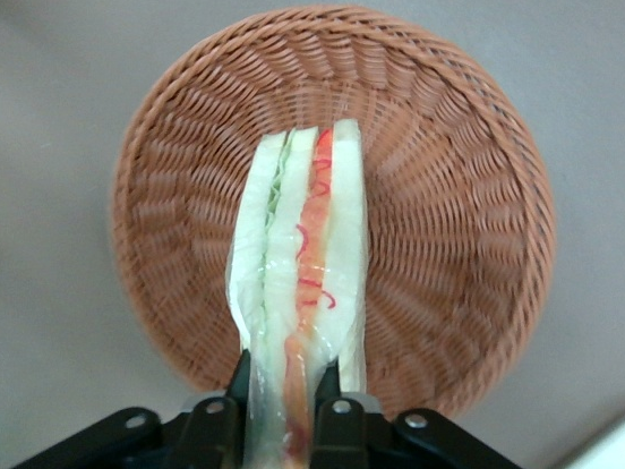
Q1. Find a sandwich and give the pixel.
A1. 300,292

Q2. Estimate the distance from the camera to pixel 343,176. Tell me briefly.
A2. From the lens, pixel 343,176 is about 17.1 centimeters away.

